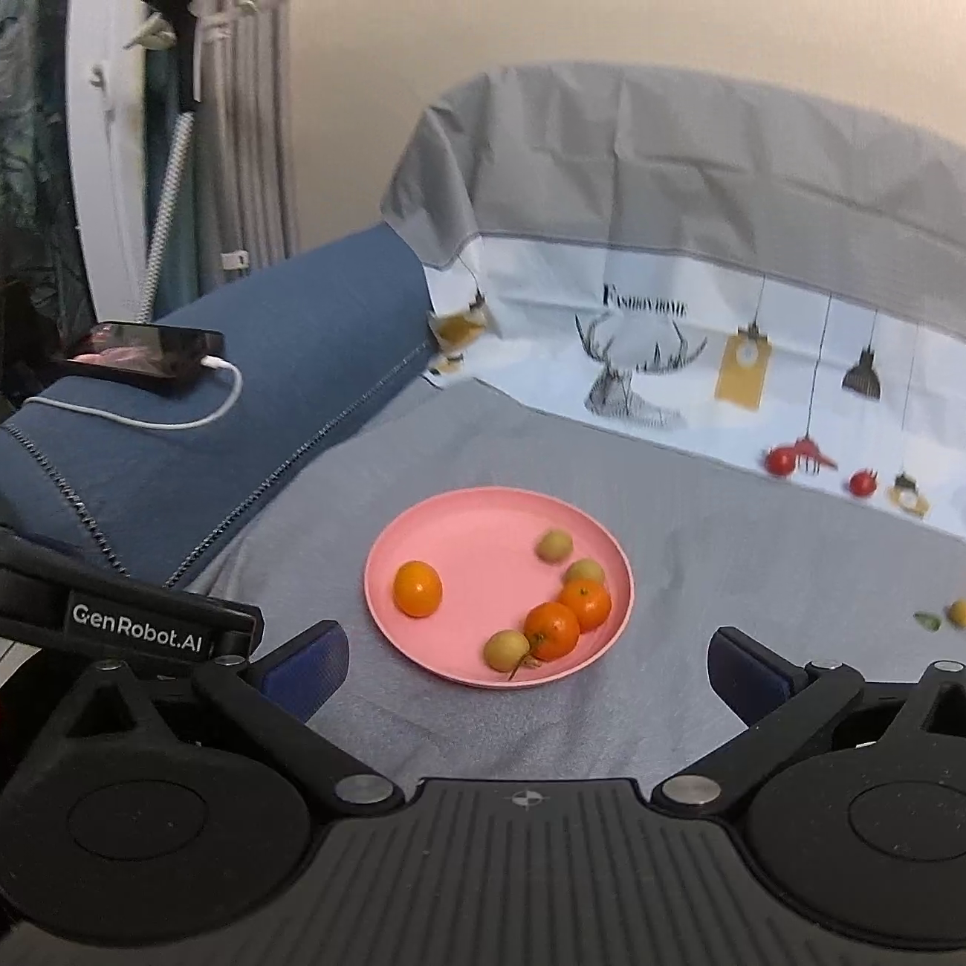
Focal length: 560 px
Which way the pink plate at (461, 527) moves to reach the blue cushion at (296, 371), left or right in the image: left.
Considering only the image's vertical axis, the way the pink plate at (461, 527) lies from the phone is down.
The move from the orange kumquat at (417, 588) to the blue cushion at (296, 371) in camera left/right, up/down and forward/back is 13.3 centimeters left, 17.9 centimeters up and 8.3 centimeters forward.
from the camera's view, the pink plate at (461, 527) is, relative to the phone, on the right.
